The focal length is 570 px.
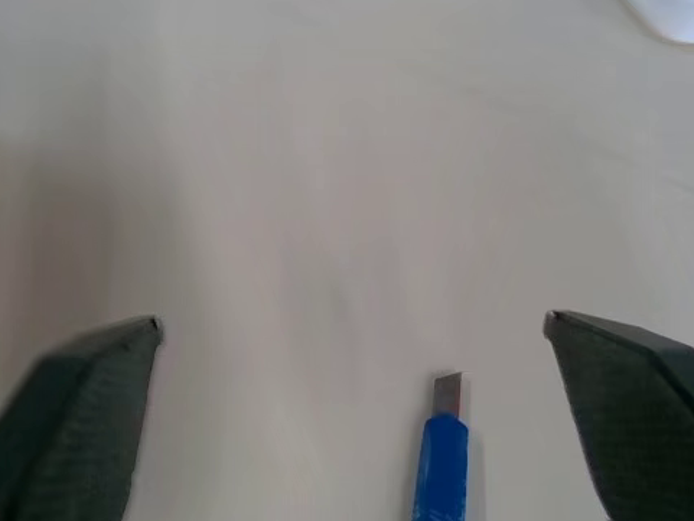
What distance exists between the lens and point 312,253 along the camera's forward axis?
0.705 feet

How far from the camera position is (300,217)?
0.23 metres

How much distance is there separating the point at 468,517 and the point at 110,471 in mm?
118

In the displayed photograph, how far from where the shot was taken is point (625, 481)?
79 mm

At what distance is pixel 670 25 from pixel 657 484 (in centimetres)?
35.9

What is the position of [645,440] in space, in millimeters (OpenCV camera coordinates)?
(39, 24, 74)

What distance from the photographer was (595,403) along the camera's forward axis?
0.289 ft

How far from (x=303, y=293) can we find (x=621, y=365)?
0.442 feet

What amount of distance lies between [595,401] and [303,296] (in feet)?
0.42

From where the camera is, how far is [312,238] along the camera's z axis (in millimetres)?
219

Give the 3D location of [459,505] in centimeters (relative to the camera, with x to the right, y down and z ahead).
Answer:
(3.1, 6.7, 15.3)

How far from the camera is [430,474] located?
0.518ft

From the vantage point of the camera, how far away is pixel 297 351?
0.19 meters

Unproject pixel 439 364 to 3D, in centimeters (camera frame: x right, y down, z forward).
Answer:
(3.1, 3.5, 19.1)

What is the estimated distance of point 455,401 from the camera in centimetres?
17.7

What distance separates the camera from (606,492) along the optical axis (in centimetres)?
8.4
